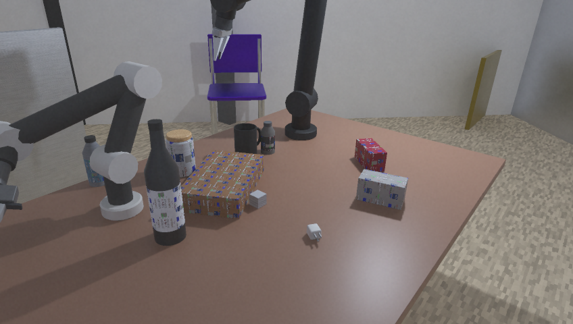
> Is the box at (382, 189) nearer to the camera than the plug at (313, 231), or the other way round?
That would be the plug.
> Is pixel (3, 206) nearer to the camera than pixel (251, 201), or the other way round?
That would be pixel (3, 206).
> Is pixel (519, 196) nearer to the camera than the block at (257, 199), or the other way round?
That would be the block at (257, 199).
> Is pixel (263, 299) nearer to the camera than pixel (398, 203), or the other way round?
That would be pixel (263, 299).
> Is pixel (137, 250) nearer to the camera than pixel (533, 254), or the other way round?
That would be pixel (137, 250).
